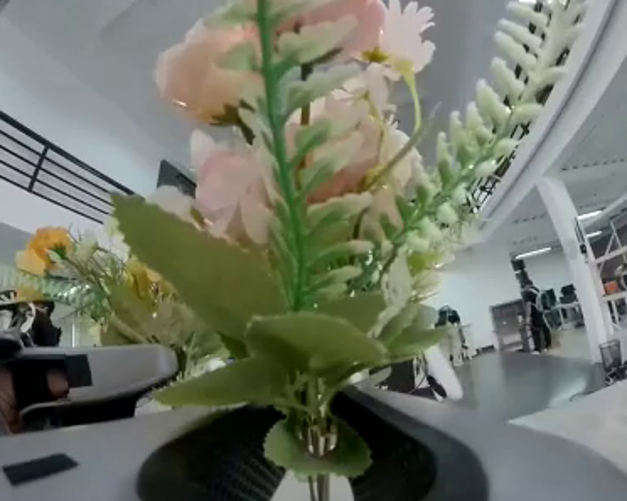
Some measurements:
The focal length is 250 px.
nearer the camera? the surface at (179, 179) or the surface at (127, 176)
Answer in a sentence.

Looking at the surface at (179, 179) and the surface at (127, 176), what sits nearer the lens is the surface at (127, 176).

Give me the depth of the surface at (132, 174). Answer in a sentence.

The distance between the lens and the surface at (132, 174) is 3.56 metres.

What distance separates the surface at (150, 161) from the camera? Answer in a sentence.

Looking through the camera, the surface at (150, 161) is about 3.94 metres away.

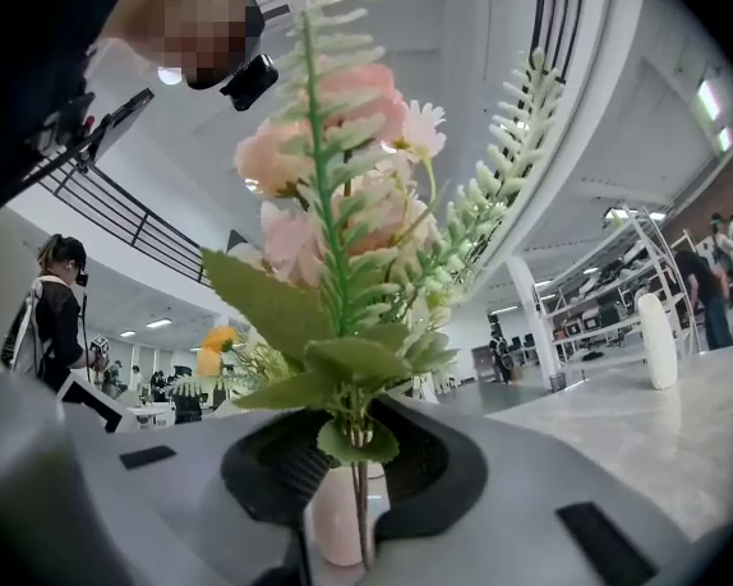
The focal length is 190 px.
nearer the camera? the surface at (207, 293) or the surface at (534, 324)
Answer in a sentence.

Looking at the surface at (207, 293) and the surface at (534, 324), what sits nearer the lens is the surface at (534, 324).

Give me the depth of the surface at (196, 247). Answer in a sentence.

The distance between the lens and the surface at (196, 247) is 2.98 metres.

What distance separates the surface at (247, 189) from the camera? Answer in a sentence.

Looking through the camera, the surface at (247, 189) is about 3.91 metres away.

